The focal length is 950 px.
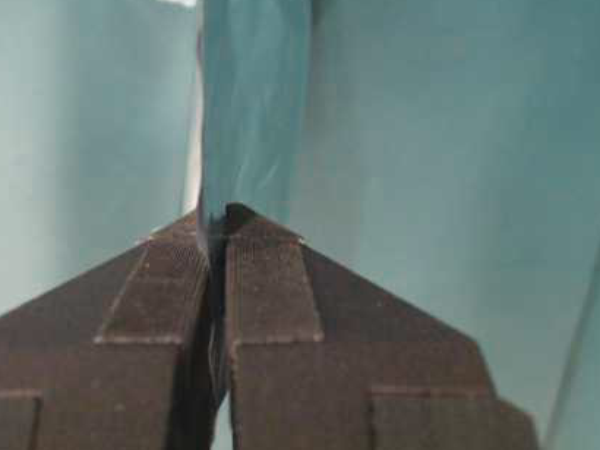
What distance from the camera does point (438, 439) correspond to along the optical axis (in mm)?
79

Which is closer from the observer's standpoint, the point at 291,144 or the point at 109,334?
the point at 109,334

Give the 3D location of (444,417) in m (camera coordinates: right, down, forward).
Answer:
(0.012, 0.016, 0.080)

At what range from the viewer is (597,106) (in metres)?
0.306

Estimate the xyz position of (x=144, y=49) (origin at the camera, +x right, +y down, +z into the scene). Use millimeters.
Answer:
(-46, -52, 279)

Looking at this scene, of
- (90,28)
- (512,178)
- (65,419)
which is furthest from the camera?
(512,178)

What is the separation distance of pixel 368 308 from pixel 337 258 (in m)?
0.224

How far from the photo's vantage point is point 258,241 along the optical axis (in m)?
0.127

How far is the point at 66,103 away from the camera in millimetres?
285

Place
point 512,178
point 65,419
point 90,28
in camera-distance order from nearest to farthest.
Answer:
point 65,419 → point 90,28 → point 512,178

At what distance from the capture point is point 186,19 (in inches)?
10.91

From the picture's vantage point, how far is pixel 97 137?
0.292 m

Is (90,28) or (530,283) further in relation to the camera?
(530,283)

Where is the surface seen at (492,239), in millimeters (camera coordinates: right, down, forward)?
(65, 5, 327)

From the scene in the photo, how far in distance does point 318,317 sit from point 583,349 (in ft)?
0.915

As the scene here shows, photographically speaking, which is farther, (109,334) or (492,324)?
(492,324)

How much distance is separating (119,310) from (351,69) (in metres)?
0.200

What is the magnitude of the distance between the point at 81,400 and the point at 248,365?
16 millimetres

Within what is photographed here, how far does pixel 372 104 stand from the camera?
297 mm

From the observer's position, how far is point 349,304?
10.2 centimetres

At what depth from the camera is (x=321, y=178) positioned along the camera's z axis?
30.8 centimetres

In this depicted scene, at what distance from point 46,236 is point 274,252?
204 mm

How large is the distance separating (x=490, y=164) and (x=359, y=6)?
7.1 cm
